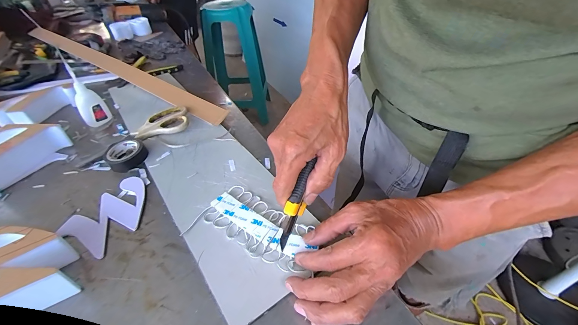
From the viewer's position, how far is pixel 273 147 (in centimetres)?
27.2

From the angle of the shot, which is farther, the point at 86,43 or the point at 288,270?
the point at 86,43

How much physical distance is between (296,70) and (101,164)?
1742 mm

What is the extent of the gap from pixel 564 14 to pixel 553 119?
121mm

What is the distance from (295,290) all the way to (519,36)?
0.274 metres

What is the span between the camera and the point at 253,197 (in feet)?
1.147

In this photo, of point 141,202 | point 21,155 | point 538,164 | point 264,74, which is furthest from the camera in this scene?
point 264,74

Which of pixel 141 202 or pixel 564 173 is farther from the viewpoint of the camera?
pixel 141 202

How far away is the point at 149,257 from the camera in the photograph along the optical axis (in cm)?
29.5

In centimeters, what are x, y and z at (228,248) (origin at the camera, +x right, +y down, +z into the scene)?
(-6.8, 9.6, 29.7)

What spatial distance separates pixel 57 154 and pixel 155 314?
13.49 inches

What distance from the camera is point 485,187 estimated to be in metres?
0.252

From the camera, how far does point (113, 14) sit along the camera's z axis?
93.6cm

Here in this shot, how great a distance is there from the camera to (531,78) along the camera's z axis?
0.212 m

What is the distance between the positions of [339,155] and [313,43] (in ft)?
0.453

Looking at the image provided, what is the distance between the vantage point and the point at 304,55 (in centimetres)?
199.4

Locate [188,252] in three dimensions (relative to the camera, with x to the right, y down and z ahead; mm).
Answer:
(-113, 101, 298)

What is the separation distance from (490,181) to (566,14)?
5.83 inches

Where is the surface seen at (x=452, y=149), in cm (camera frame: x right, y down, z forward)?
(17.9, -1.4, 28.9)

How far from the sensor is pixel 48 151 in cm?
42.0

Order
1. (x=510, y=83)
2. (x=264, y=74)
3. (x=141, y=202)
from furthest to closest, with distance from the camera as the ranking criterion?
(x=264, y=74) > (x=141, y=202) > (x=510, y=83)

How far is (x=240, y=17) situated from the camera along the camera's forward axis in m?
1.467

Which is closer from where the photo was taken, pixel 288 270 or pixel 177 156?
pixel 288 270
